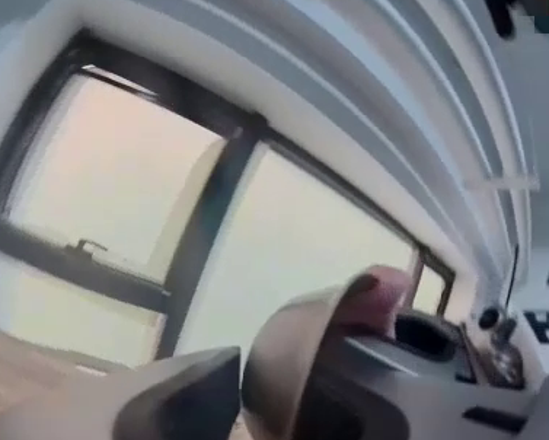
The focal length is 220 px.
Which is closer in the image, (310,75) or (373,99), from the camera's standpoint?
(310,75)

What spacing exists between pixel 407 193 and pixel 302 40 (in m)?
0.854

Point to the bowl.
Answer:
(291,373)

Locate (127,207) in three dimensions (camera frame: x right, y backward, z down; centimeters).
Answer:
(-58.6, -77.2, -6.0)

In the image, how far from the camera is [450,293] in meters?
1.996

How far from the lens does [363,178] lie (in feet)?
3.705

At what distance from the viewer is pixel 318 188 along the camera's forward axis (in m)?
1.188

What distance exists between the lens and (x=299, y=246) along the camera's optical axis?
1.126m

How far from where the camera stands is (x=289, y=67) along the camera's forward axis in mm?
732

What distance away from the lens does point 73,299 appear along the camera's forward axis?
633 millimetres

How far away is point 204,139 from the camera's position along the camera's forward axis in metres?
0.903

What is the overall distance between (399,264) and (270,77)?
1.546 meters

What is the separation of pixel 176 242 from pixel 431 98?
3.821 feet

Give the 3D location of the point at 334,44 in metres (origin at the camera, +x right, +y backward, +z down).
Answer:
(0.231, -0.707, -0.657)

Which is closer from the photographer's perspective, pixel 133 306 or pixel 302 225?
pixel 133 306

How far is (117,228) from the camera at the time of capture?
0.754 metres

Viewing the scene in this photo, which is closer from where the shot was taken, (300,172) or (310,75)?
(310,75)

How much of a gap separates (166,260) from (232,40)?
86.5cm
